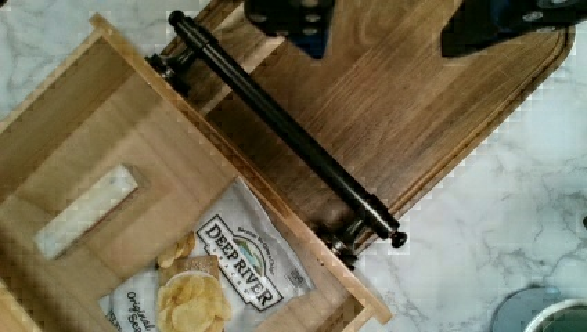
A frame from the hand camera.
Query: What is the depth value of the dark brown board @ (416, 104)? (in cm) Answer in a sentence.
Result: The camera sees the dark brown board @ (416, 104) at a depth of 45.3 cm.
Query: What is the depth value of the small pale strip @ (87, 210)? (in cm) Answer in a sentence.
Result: The camera sees the small pale strip @ (87, 210) at a depth of 42.3 cm.
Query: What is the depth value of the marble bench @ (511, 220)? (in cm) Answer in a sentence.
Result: The camera sees the marble bench @ (511, 220) at a depth of 44.4 cm.
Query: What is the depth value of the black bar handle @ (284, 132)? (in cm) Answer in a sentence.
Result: The camera sees the black bar handle @ (284, 132) at a depth of 39.1 cm.
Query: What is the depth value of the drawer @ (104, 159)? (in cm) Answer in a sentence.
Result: The camera sees the drawer @ (104, 159) at a depth of 46.3 cm.
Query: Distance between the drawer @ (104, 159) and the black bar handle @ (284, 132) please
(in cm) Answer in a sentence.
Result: The segment joining the drawer @ (104, 159) and the black bar handle @ (284, 132) has a length of 21.1 cm.
